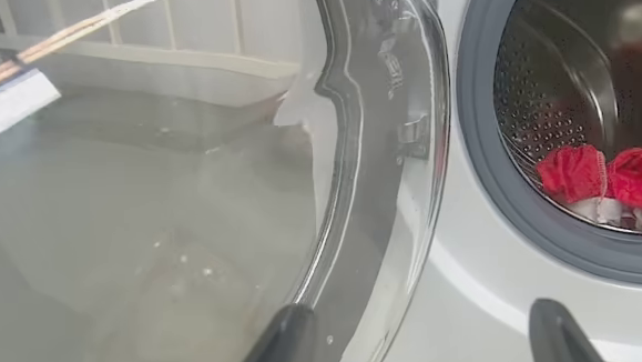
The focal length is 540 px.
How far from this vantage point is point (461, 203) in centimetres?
49.7

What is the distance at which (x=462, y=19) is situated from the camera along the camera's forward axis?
0.427 metres

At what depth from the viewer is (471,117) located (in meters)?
0.460

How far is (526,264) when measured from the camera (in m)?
0.495

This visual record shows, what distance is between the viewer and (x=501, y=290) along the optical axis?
1.683 ft

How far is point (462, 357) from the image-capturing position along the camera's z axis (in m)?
0.557

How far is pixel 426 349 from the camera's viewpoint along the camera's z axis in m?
0.577
